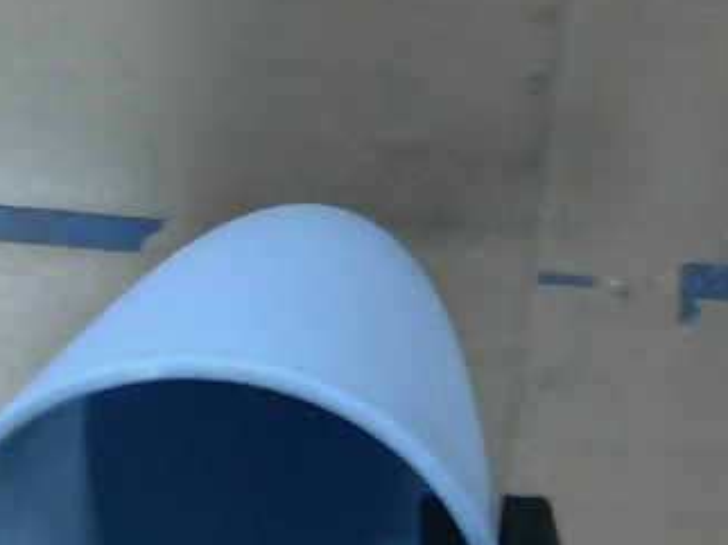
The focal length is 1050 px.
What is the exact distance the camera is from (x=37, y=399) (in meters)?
0.140

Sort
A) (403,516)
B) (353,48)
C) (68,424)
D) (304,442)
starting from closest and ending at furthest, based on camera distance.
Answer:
(68,424)
(403,516)
(304,442)
(353,48)

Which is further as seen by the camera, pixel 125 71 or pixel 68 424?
pixel 125 71

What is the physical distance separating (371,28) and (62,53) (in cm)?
8.5

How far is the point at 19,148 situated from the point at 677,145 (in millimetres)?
183

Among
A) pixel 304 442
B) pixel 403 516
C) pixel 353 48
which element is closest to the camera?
pixel 403 516

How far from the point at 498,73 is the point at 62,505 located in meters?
0.165

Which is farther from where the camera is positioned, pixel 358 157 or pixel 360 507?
pixel 358 157

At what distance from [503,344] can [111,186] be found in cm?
11.9

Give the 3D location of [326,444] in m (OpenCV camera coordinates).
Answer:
(-0.008, 0.038, 0.238)

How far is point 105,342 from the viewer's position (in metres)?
0.154

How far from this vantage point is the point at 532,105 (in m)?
0.287

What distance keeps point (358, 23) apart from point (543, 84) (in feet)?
0.178

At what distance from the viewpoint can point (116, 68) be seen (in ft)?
0.939

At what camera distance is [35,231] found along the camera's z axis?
11.68 inches

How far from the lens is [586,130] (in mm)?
288

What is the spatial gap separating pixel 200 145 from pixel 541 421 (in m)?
0.126

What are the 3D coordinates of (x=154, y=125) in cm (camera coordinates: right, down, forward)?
(-5.8, -4.1, 29.0)

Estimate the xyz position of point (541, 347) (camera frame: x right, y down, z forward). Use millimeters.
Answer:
(51, 21, 303)

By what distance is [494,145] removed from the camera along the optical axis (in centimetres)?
29.0

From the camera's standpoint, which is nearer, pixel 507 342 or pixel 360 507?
pixel 360 507

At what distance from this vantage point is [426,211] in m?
0.294

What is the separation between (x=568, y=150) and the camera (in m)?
0.290
